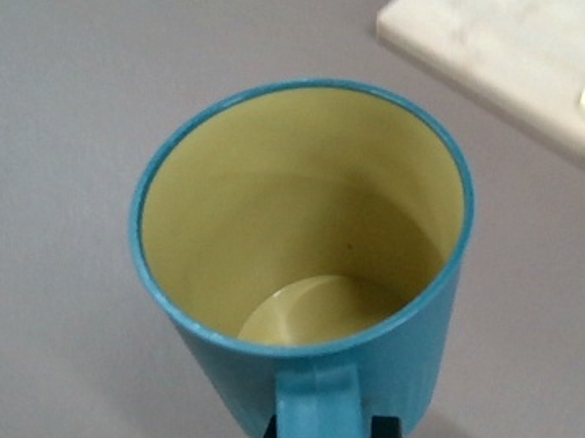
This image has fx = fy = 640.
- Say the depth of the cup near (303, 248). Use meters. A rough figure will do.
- 0.23 m
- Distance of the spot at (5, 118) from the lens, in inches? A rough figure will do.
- 16 in
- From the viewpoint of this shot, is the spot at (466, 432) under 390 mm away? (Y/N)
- Y
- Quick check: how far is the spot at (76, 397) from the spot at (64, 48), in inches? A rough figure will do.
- 9 in
